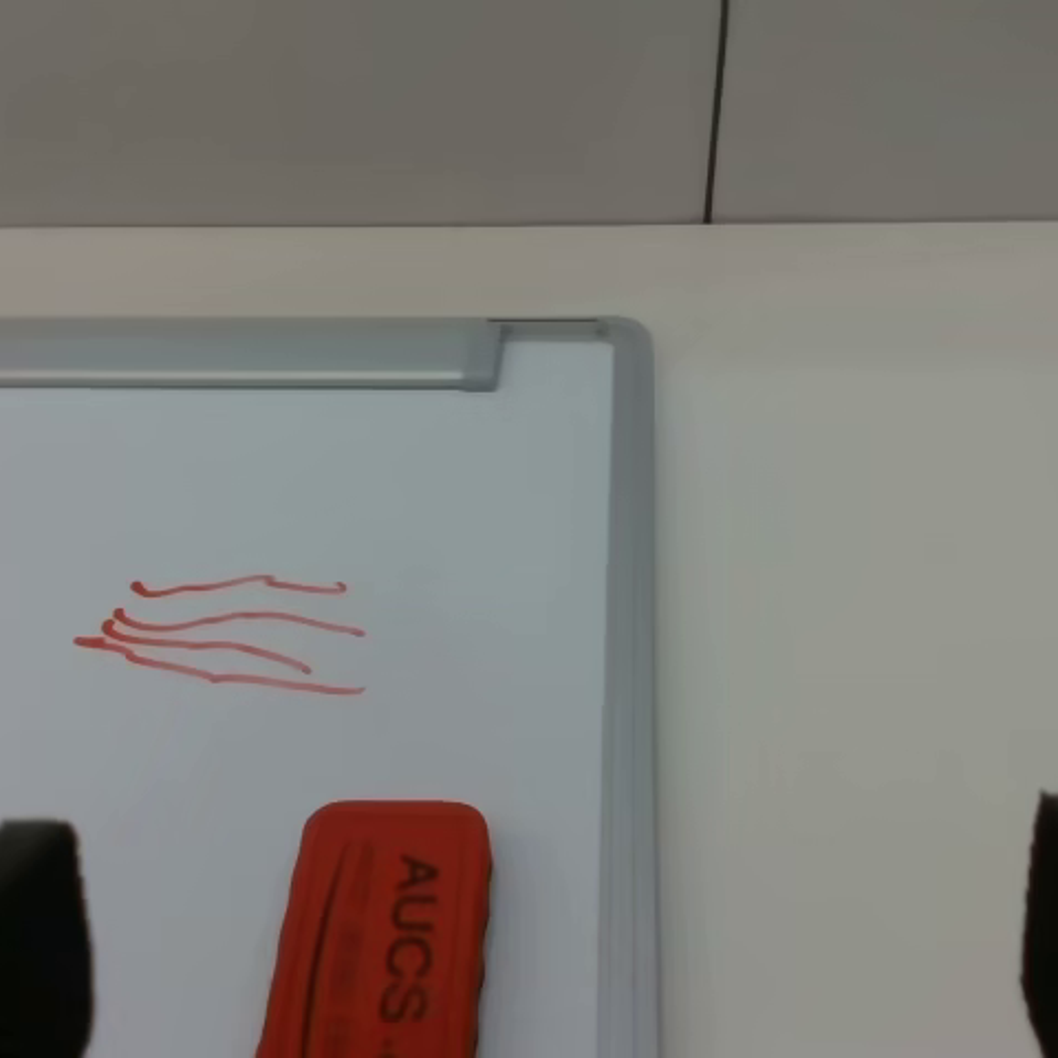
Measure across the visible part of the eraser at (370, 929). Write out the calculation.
Real size ≈ 5.8 cm
Edge pixels: (282, 923), (484, 939)
Apparent size = √((484 − 282)² + (939 − 923)²) = 203 px
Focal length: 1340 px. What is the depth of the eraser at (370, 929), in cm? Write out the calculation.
Distance = focal length × real size / apparent size = 1340 × 5.8 / 203 = 38.3 cm
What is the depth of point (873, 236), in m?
0.684
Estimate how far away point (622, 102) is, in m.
0.664
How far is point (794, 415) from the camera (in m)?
0.586
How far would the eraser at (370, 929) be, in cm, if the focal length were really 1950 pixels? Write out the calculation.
Distance = focal length × real size / apparent size = 1950 × 5.8 / 203 = 55.7 cm
